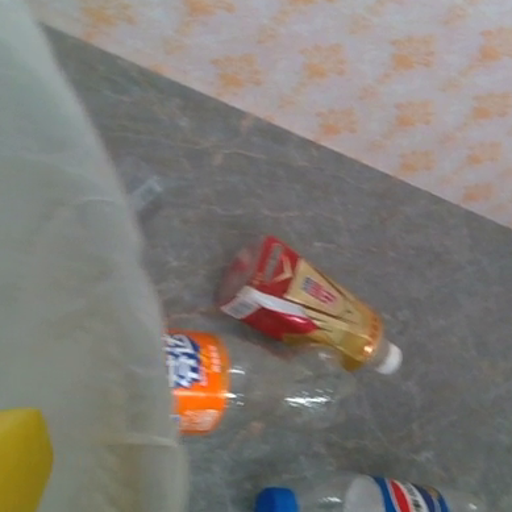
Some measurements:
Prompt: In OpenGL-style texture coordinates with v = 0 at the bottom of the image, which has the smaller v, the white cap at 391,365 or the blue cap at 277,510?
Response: The blue cap.

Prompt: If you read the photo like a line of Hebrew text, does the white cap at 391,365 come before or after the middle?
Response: Before.

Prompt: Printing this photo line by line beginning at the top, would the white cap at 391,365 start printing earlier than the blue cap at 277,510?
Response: Yes.

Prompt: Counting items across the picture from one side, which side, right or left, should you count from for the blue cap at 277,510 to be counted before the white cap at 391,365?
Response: Left.

